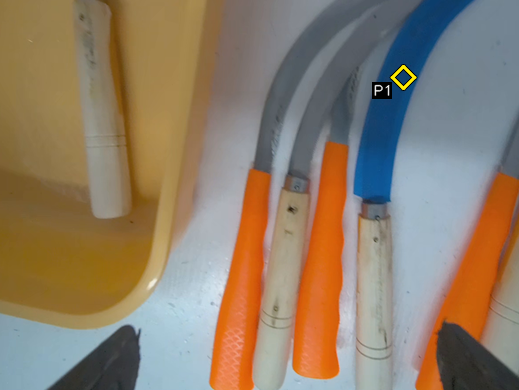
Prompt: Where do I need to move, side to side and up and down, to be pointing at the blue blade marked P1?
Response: right: 0.081 m and up: 0.051 m

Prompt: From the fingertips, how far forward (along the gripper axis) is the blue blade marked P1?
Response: roughly 0.118 m

